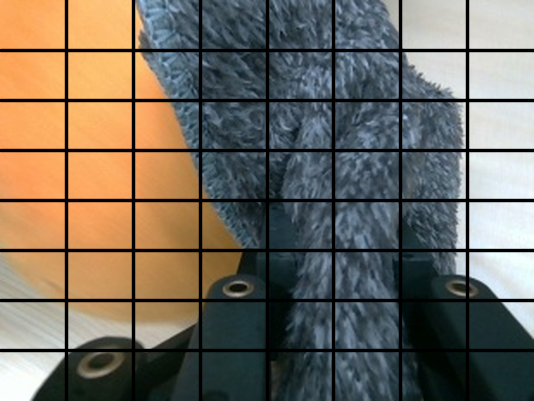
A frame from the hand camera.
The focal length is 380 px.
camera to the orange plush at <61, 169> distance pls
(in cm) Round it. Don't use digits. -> Thirteen centimetres
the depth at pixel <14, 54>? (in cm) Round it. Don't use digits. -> Fourteen centimetres
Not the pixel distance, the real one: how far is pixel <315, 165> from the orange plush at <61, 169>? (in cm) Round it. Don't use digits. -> Nine centimetres
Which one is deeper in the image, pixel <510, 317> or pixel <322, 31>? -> Pixel <322, 31>
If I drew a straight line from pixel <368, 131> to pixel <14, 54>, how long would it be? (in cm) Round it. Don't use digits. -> Twelve centimetres
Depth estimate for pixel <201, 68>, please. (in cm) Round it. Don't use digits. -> Nine centimetres
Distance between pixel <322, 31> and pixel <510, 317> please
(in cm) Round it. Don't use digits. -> Eight centimetres
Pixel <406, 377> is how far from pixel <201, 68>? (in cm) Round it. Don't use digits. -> Eight centimetres
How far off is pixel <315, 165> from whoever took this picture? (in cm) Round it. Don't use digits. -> Nine centimetres
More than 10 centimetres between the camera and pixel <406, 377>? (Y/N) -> N
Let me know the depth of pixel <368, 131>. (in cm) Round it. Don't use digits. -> Nine centimetres
